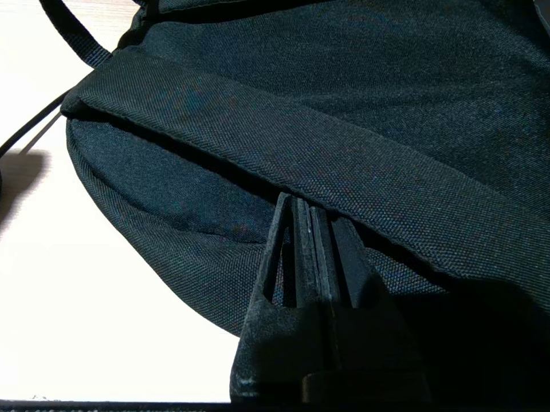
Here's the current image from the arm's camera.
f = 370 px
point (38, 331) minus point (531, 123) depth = 2.8 inches
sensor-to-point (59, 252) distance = 9.2 inches
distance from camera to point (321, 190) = 4.1 inches
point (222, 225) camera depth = 5.3 inches
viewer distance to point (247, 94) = 5.3 inches
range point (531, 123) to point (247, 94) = 4.2 inches
